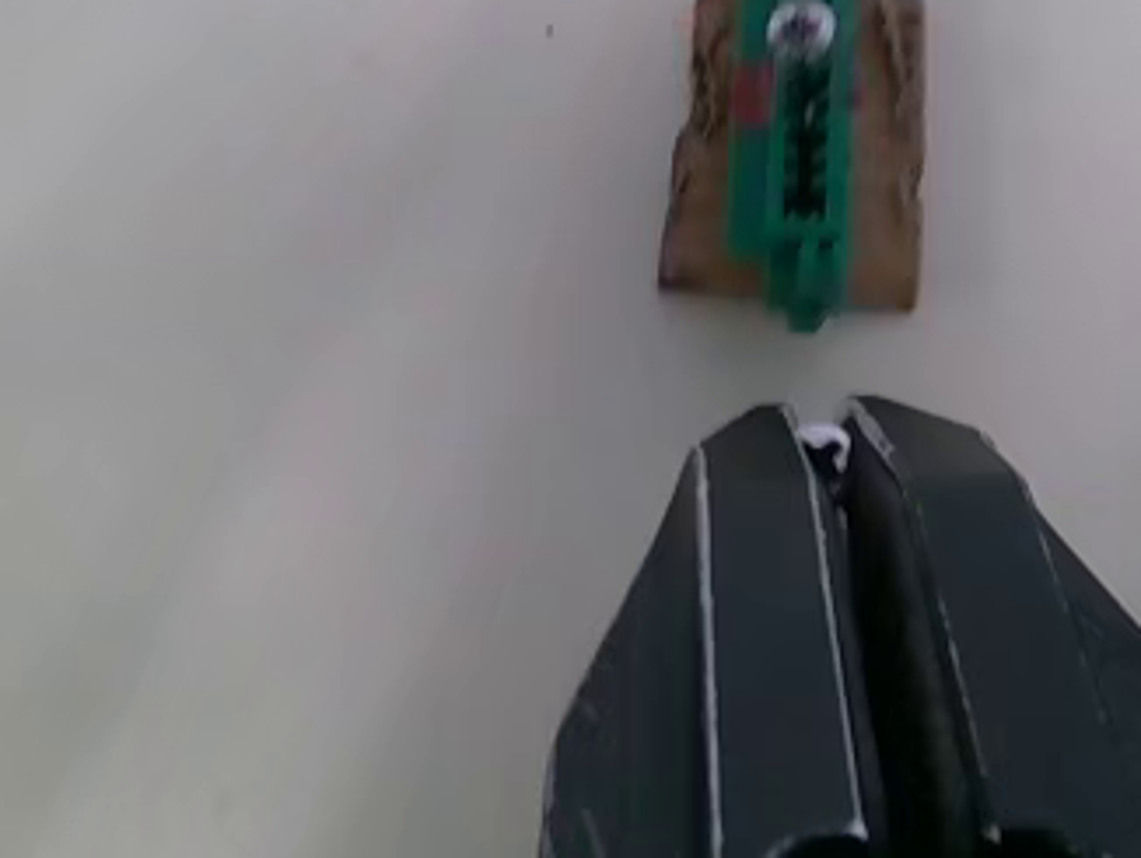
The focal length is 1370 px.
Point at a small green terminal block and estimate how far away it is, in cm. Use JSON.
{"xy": [792, 106], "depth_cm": 14.1}
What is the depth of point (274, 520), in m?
0.140
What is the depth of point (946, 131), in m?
0.155
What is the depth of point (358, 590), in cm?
13.7
